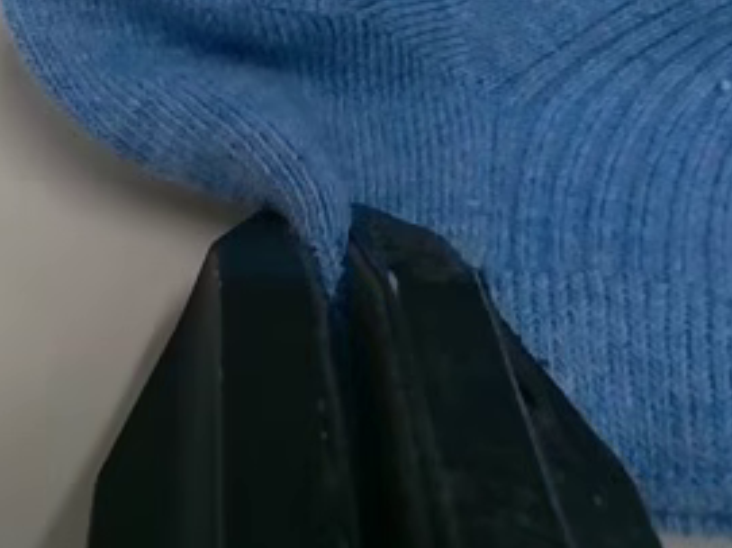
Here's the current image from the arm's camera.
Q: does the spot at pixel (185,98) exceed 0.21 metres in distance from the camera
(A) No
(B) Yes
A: A
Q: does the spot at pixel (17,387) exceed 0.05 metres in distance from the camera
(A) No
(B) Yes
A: B
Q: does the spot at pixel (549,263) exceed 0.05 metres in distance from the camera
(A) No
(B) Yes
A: B
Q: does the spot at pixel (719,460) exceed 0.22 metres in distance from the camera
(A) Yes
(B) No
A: B
